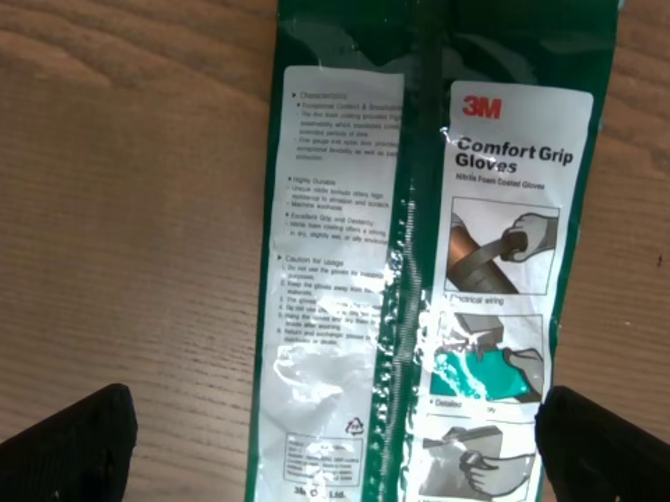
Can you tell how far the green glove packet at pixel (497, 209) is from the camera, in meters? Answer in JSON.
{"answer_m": 0.187}

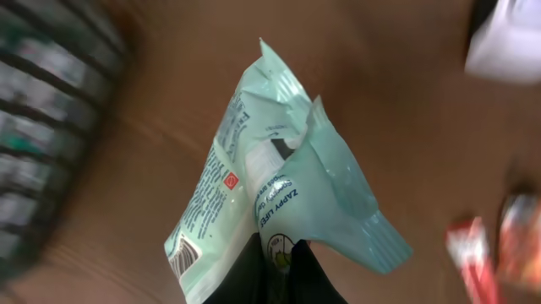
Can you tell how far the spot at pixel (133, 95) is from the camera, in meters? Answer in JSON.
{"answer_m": 0.363}

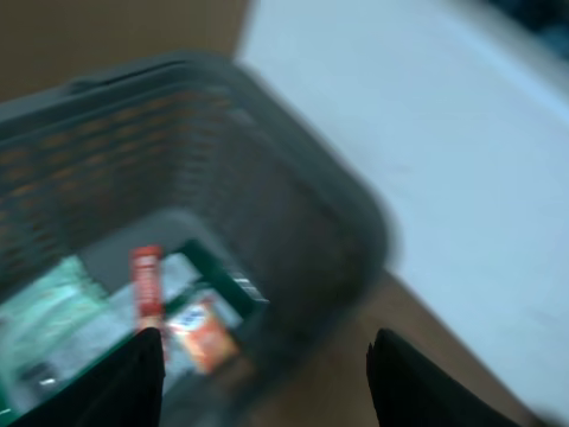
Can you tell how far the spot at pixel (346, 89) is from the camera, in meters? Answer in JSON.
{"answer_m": 0.593}

